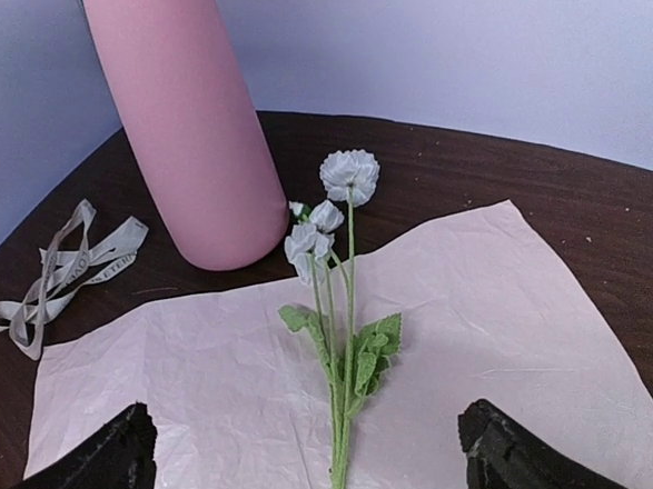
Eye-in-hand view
[request] Q: lateral offset of the vase seen at <159, 35> from the end effector's fingertips.
(1) left by 9.3 centimetres
(2) right by 9.3 centimetres
[reply] (1)
[request] I want to know how far the vase seen at <159, 35> is from the camera.
(1) 146.1 centimetres
(2) 39.8 centimetres
(3) 76.3 centimetres
(4) 20.8 centimetres
[reply] (4)
